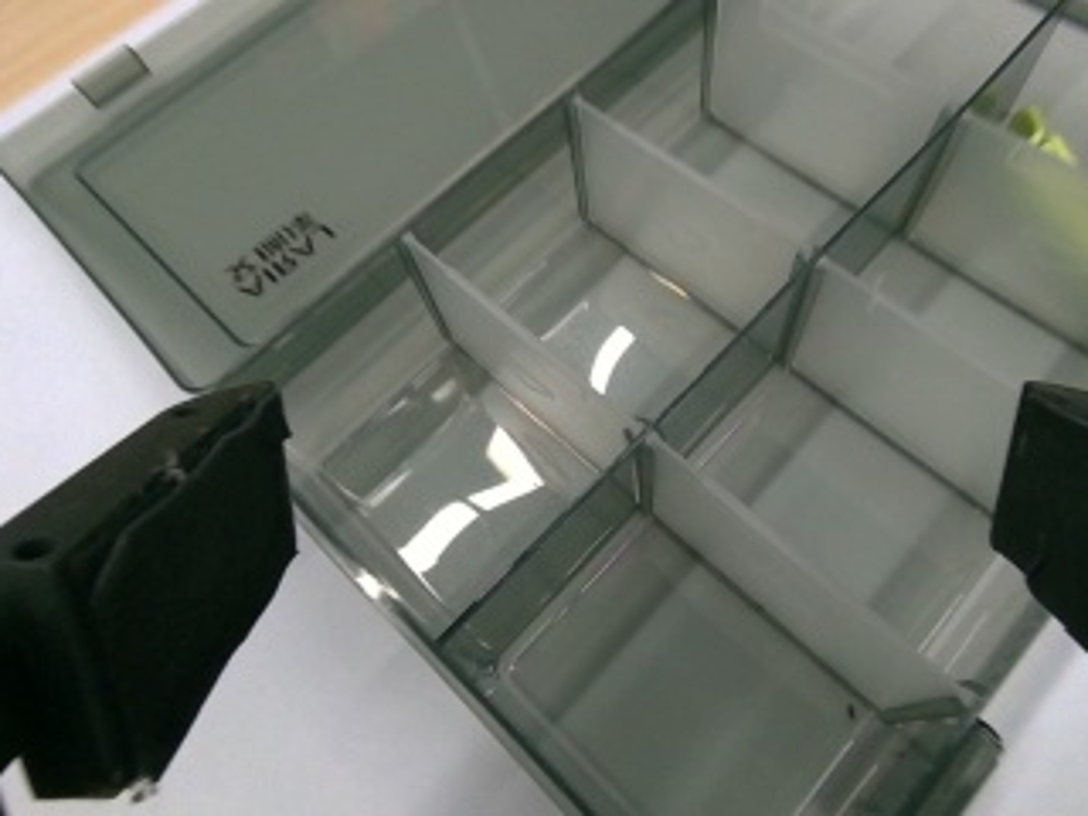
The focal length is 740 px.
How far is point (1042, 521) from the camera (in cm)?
8.6
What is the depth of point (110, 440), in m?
0.182
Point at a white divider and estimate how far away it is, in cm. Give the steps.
Location: (810, 603)
Edge pixels: (653, 472), (926, 702)
Size in the image = √((926 − 653)² + (702 − 472)²) = 357 px
True size ≈ 5.8 cm
Depth = focal length × true size / size in the image = 740 × 5.8 / 357 = 12.0 cm
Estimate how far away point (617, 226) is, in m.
0.187
